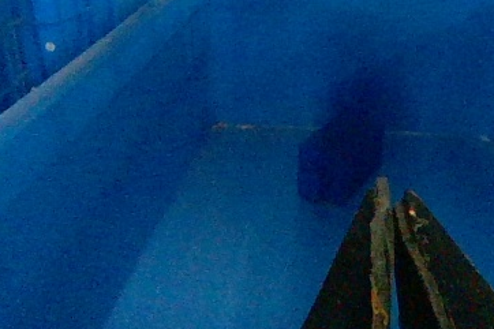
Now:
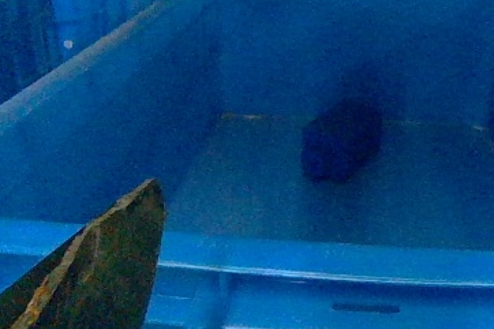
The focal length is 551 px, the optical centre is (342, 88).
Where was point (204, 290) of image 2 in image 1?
out of view
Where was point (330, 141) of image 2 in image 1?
[328, 161]
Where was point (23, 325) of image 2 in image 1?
on the gripper
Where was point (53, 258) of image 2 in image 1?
on the gripper
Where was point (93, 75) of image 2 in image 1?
[58, 110]
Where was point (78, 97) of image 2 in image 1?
[39, 138]
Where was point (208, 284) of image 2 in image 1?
out of view
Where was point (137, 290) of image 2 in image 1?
on the gripper
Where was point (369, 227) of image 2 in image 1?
hidden
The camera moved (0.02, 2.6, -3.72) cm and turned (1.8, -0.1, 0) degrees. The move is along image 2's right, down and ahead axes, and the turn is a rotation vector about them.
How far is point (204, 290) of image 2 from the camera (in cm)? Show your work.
Match in image 1: out of view, so can't triangulate
Depth by eye ≈ 16.3 cm
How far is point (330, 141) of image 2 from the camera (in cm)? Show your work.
Match in image 1: (328, 161)
Lens distortion: small
Corrected for the turn = (328, 161) rotated by (-1.8, 0.1, 0) degrees = (329, 179)
Parallax in y = 179 − 141 = 38 px
Pixels from centre = 179 − 88 = 91 px
Depth = (focal length × move down − pixels from centre × move ahead) / parallax = (551 × 2.6 − 91 × (-3.72)) / 38 = (1432.6 − (-338.52)) / 38 = 1771.12 / 38 = 46.6 cm
